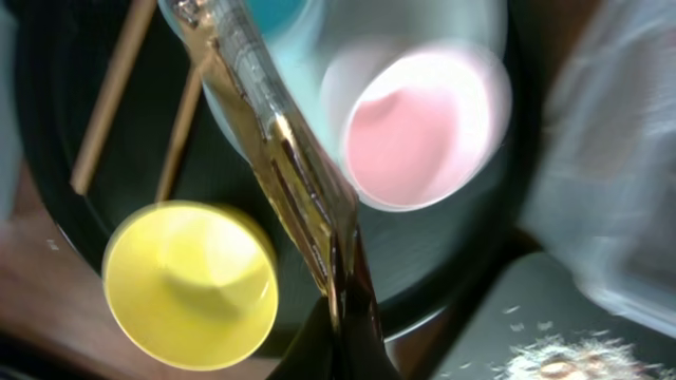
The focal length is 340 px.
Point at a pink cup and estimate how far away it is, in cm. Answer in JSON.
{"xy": [416, 106], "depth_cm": 23.0}
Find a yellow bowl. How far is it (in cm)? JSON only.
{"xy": [191, 280], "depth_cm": 27.3}
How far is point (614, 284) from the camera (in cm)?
15.0
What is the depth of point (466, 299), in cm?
26.3
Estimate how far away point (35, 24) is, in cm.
23.4
